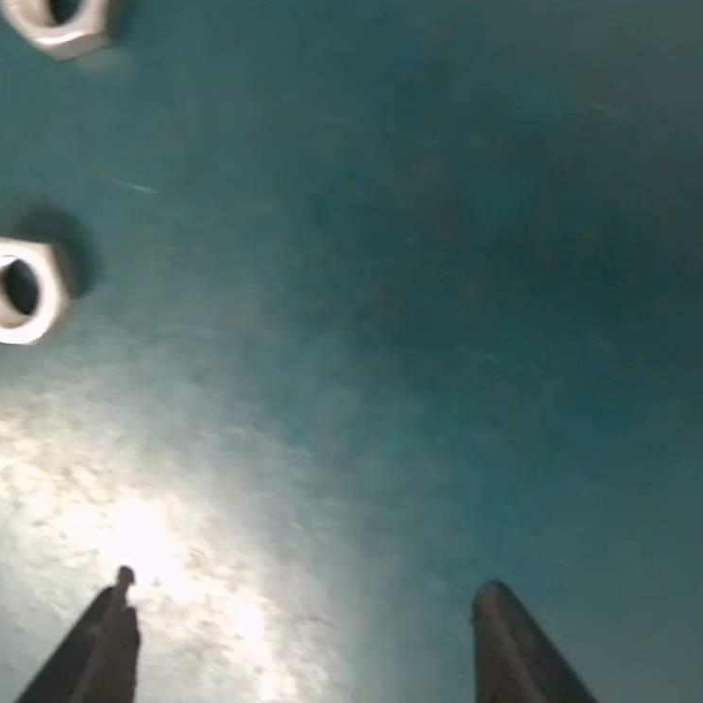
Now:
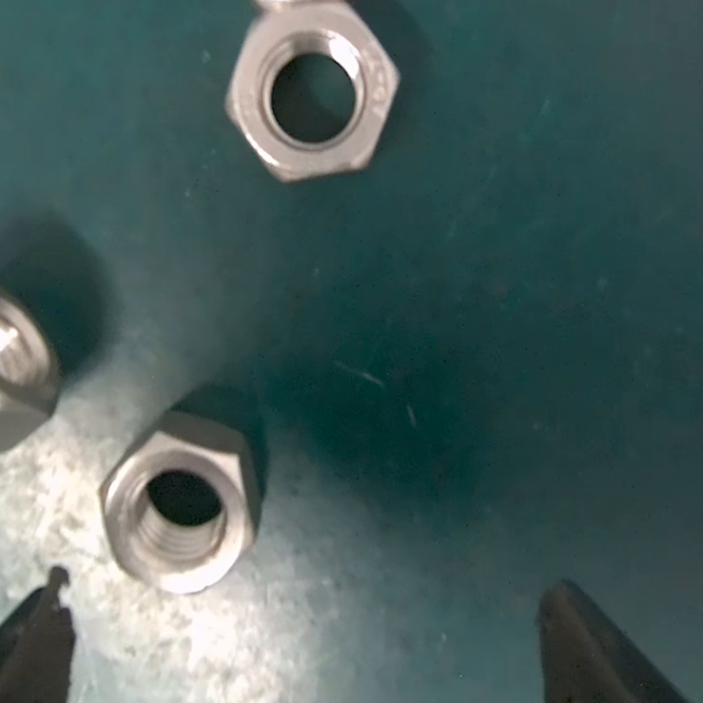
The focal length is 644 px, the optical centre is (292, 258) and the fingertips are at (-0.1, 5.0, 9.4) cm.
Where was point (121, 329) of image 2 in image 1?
out of view
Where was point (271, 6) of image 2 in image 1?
out of view
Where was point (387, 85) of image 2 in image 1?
out of view
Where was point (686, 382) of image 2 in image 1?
[361, 158]
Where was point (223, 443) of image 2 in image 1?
[38, 239]
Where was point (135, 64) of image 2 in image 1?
out of view
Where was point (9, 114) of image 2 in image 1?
out of view
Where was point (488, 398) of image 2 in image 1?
[227, 190]
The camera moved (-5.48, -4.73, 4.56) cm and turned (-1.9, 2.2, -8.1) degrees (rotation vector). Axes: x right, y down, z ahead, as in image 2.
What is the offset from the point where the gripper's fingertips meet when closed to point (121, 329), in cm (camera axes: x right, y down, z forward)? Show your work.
Same point in image 1: out of view, so can't triangulate
Depth ≈ 11.5 cm
Right of the camera = (x - centre x) × depth / focal length = (121 - 292) × 11.5 / 644 = -3.1 cm
Down from the camera = (y - centre y) × depth / focal length = (329 - 258) × 11.5 / 644 = 1.3 cm
Offset = (right, down, depth) - fingertips = (-3.1, 1.3, 11.5) - (-0.1, 5.0, 9.4) = (-3.0, -3.7, 2.1) cm
Would the fingertips close on that exact spot? no
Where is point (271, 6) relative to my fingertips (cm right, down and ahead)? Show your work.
Same point in image 1: out of view, so can't triangulate
Depth ≈ 9.8 cm
Right of the camera ≈ -0.3 cm
Down from the camera ≈ -3.6 cm
Offset = (right, down, depth) - fingertips = (-0.3, -3.6, 9.8) - (-0.1, 5.0, 9.4) = (-0.2, -8.6, 0.4) cm
Would the fingertips close on that exact spot? no
